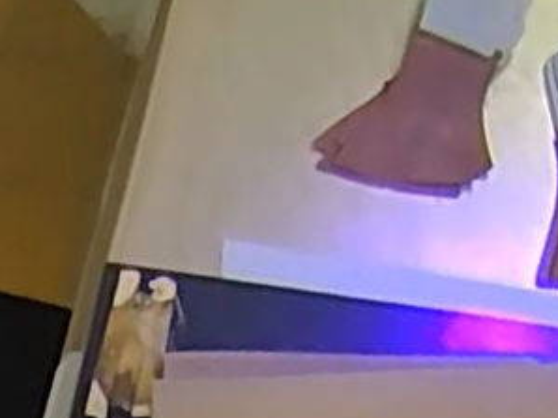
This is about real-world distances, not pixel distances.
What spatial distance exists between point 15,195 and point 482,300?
986 mm

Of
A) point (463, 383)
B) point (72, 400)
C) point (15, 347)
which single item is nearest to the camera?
point (463, 383)

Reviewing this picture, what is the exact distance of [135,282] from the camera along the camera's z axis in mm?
619

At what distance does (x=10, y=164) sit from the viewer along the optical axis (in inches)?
59.61

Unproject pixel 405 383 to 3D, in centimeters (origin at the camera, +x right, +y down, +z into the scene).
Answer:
(5.4, 7.4, 52.1)

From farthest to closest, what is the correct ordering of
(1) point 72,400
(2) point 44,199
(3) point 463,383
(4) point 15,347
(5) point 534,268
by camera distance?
(2) point 44,199, (4) point 15,347, (5) point 534,268, (1) point 72,400, (3) point 463,383

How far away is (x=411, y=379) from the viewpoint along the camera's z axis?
1.708 ft

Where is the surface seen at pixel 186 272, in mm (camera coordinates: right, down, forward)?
(-49, 34, 631)

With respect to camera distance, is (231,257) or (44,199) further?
(44,199)

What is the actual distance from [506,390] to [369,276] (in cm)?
15.0

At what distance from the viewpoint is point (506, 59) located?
2.376ft

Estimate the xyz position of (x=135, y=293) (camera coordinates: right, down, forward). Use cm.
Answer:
(-7.4, 4.3, 61.5)

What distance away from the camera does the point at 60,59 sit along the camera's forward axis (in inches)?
62.42

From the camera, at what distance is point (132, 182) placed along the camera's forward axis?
673 mm

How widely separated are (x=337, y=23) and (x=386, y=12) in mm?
31

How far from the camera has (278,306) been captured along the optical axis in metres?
0.619

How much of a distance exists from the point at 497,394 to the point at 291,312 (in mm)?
137

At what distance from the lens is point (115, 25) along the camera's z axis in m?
1.103

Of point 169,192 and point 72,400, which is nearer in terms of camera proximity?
point 72,400

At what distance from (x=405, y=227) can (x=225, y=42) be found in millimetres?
169

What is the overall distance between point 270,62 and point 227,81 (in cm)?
3.0

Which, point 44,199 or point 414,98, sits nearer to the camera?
point 414,98

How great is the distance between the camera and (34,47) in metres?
1.600
